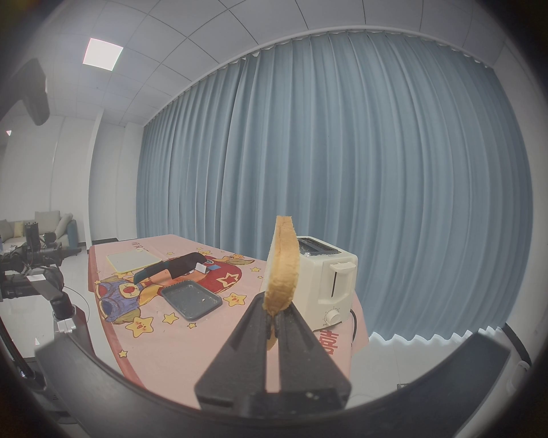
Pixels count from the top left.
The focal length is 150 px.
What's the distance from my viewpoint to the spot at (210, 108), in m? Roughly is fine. 1.44
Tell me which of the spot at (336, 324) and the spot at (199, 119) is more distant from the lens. spot at (199, 119)
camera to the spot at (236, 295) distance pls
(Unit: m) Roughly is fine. 0.37
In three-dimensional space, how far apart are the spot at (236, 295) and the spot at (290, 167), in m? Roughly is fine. 0.94
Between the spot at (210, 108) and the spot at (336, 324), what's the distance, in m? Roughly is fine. 2.15
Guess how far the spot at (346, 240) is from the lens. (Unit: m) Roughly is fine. 0.94
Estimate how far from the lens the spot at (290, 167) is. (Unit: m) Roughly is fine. 1.07
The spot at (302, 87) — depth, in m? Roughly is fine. 1.00
